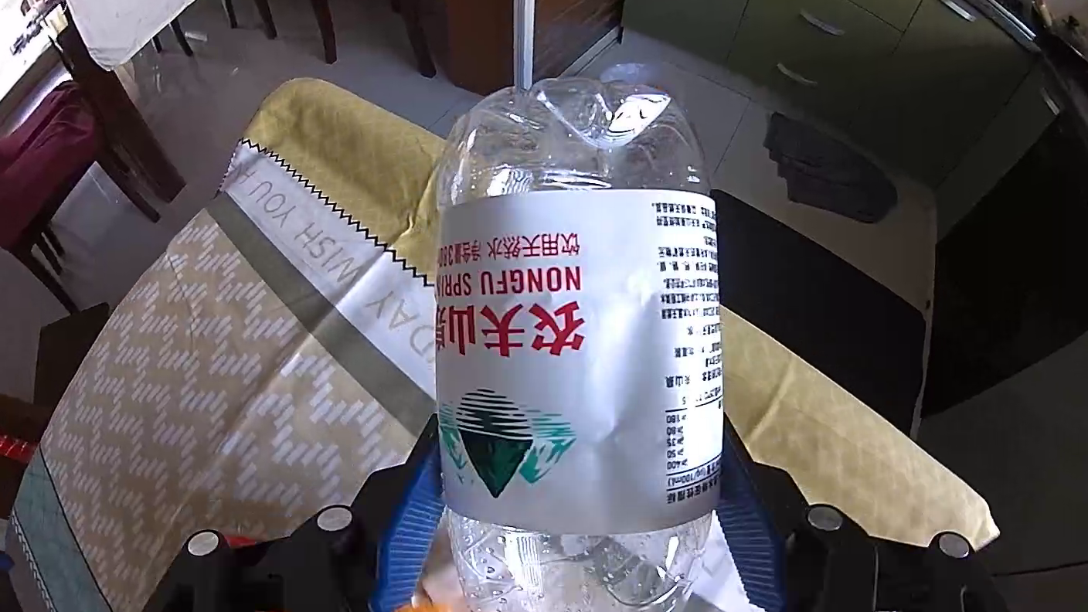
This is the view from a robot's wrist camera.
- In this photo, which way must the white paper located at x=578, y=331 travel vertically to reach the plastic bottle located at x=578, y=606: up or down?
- Down
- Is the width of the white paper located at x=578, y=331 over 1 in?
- Yes
